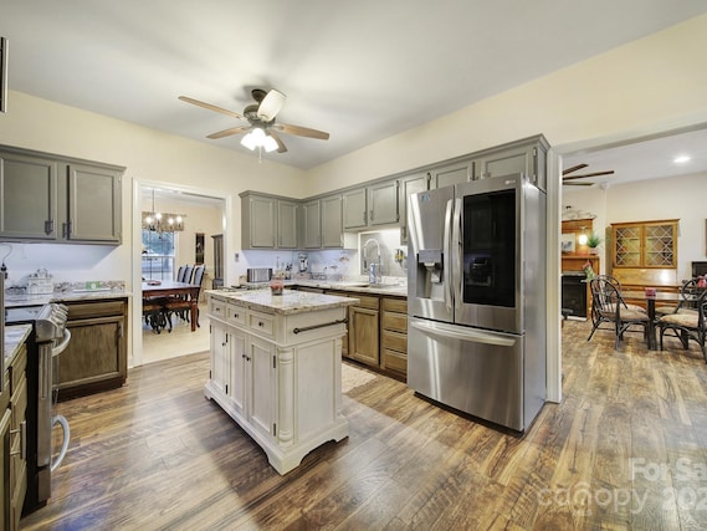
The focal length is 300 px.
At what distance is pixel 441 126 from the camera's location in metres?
3.42

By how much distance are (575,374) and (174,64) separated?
489cm

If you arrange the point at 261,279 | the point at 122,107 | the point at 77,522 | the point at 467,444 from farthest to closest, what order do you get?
the point at 261,279
the point at 122,107
the point at 467,444
the point at 77,522

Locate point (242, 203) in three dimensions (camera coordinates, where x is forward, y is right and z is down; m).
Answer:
(4.54, -1.65, -0.93)

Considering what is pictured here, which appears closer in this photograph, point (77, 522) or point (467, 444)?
point (77, 522)

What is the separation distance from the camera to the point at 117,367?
2.94m

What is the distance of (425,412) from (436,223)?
1.58 m

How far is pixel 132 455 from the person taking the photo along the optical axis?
76.3 inches

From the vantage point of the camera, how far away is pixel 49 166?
2.94 metres

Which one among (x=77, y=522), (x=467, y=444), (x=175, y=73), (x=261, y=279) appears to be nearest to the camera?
(x=77, y=522)

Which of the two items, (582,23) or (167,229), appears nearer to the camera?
(582,23)

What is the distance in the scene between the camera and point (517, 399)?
6.89 feet

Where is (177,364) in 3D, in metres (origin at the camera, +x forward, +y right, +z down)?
(3.59, -2.08, 1.17)

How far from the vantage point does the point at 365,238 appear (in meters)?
4.41

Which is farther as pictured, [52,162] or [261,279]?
[261,279]

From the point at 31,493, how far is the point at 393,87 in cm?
369

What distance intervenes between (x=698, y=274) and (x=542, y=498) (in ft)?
21.5

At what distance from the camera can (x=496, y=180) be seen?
2.18 metres

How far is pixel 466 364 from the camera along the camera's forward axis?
2337 mm

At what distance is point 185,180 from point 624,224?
8.09m

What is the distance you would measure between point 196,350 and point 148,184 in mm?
2213

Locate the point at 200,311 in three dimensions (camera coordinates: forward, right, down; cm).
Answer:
(709, -356, 107)

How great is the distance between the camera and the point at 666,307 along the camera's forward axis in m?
4.63
